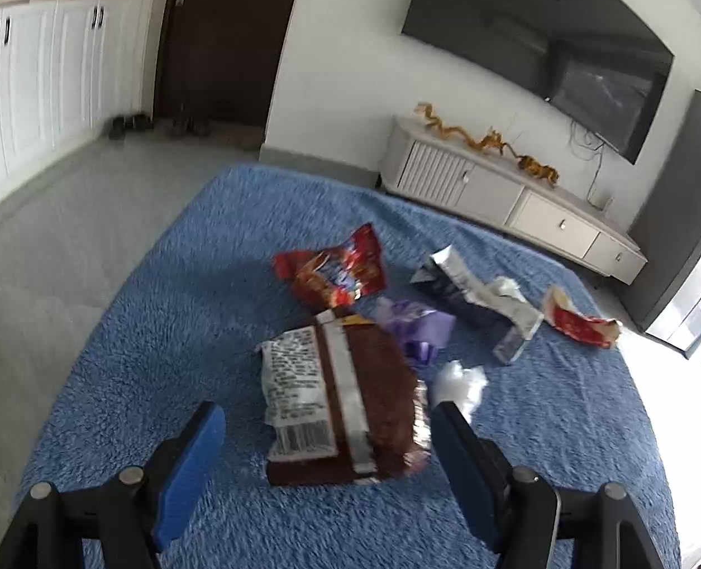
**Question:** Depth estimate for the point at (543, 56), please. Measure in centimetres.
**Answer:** 119.8 cm

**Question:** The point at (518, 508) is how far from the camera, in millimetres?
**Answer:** 59 mm

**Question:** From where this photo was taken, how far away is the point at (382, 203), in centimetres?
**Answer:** 44.8 cm

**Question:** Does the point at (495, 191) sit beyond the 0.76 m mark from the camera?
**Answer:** yep

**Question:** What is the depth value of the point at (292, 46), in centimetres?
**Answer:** 129.2 cm

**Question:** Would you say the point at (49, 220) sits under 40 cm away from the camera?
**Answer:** nope

